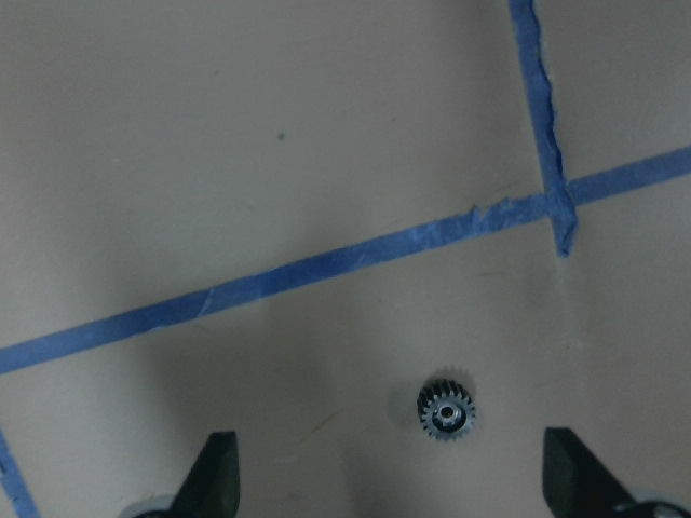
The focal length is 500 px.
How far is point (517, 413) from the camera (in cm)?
20.5
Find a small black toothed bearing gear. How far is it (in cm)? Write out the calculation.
Location: (445, 404)
Opposite edges: (432, 382), (459, 436)
Apparent span = sqrt((459 - 432)**2 + (436 - 382)**2) = 60 px
True span ~ 2.3 cm
Depth = focal length * true span / apparent span = 500 * 2.3 / 60 = 19.2 cm
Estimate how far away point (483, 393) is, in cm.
20.3
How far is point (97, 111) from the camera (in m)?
0.179
